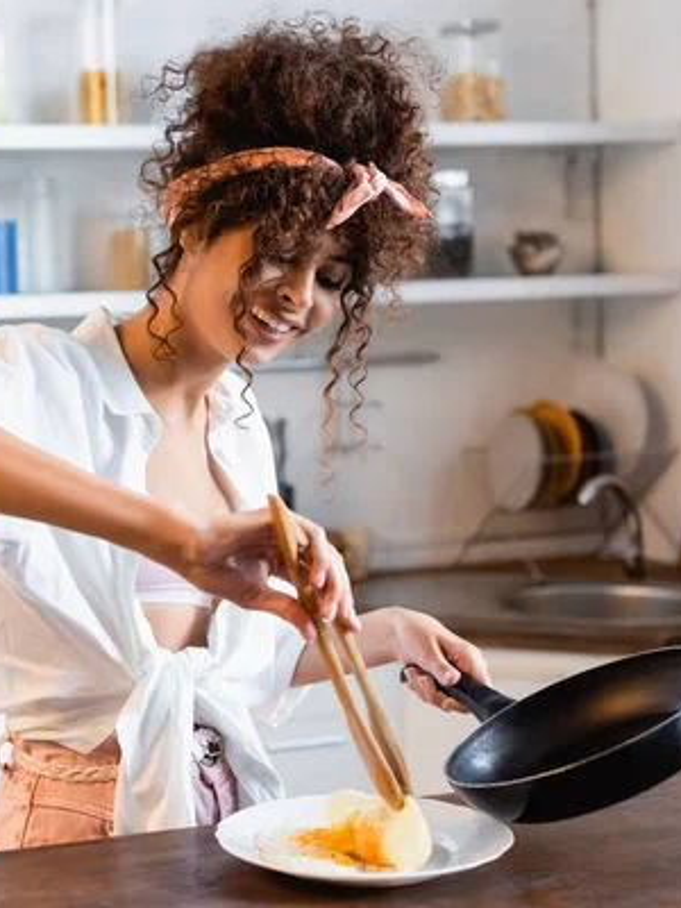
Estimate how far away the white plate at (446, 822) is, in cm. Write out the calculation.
Edge pixels: (215, 835), (512, 847)
Real size ≈ 25.5 cm
Size in the image = √((512 - 215)² + (847 - 835)²) = 297 px
Focal length ≈ 1890 px
Distance = focal length · real size / size in the image = 1890 · 25.5 / 297 = 162.3 cm
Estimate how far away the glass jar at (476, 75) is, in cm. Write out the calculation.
Edge pixels: (471, 17), (473, 121)
Real size ≈ 19.9 cm
Size in the image = √((473 - 471)² + (121 - 17)²) = 104 px
Distance = focal length · real size / size in the image = 1890 · 19.9 / 104 = 361.6 cm
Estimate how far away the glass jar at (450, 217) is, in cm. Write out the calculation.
Edge pixels: (456, 168), (449, 278)
Real size ≈ 21.3 cm
Size in the image = √((456 - 449)² + (278 - 168)²) = 110 px
Distance = focal length · real size / size in the image = 1890 · 21.3 / 110 = 366.0 cm
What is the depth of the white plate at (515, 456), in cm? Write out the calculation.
Edge pixels: (517, 412), (517, 511)
Real size ≈ 19.9 cm
Size in the image = 511 - 412 = 99 px
Distance = focal length · real size / size in the image = 1890 · 19.9 / 99 = 379.9 cm
